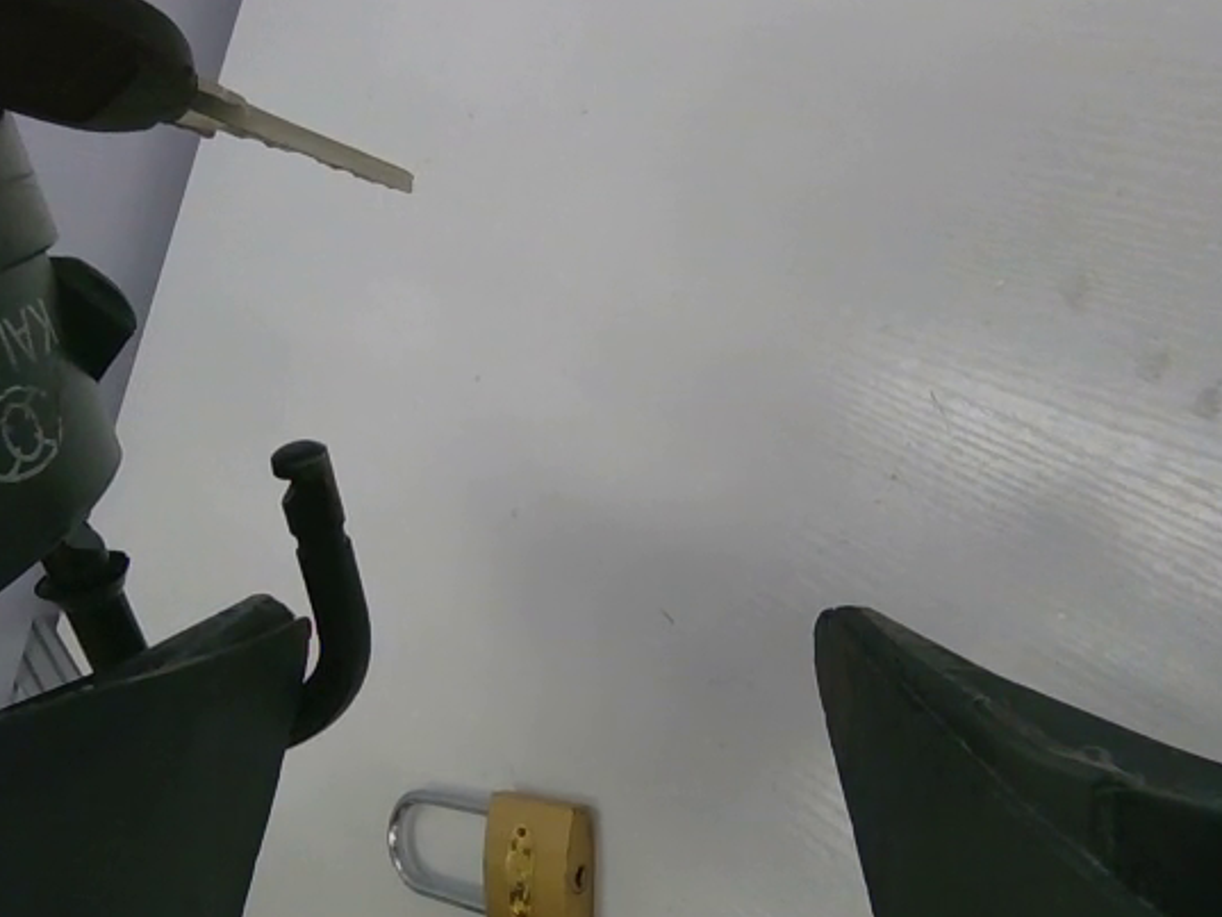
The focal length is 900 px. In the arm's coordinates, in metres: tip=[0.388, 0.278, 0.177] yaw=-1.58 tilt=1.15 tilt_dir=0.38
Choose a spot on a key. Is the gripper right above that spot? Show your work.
Key: at (51, 44)
Spot straight below the gripper: (915, 622)
Offset right in the picture ≈ -0.001 m
Offset up in the picture ≈ 0.060 m
Picture right, in the arm's axes = (cos(yaw), sin(yaw)) = (cos(-1.58), sin(-1.58)) = (-0.009, -1.000)
Picture up, in the arm's axes = (-sin(yaw), cos(yaw)) = (1.000, -0.009)
Move = offset right · picture right + offset up · picture up = -0.001 · (-0.009, -1.000) + 0.060 · (1.000, -0.009) = (0.060, 0.000) m
New position = tip + move = (0.388, 0.278) + (0.060, 0.000) = (0.448, 0.278) m
Length of the move = √(0.060² + 0.000²) = 0.060 m
Lined up (within 0.02 m)? 0.060 ≥ 0.02, so no
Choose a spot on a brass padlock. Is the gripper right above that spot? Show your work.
Brass padlock: at (538, 897)
Spot straight below the gripper: (915, 622)
Offset right in the picture ≈ -0.143 m
Offset up in the picture ≈ -0.105 m
Picture right, in the arm's axes = (cos(yaw), sin(yaw)) = (cos(-1.58), sin(-1.58)) = (-0.009, -1.000)
Picture up, in the arm's axes = (-sin(yaw), cos(yaw)) = (1.000, -0.009)
Move = offset right · picture right + offset up · picture up = -0.143 · (-0.009, -1.000) + (-0.105) · (1.000, -0.009) = (-0.104, 0.144) m
New position = tip + move = (0.388, 0.278) + (-0.104, 0.144) = (0.284, 0.422) m
Length of the move = √((-0.104)² + 0.144²) = 0.178 m
Lined up (within 0.02 m)? 0.178 ≥ 0.02, so no
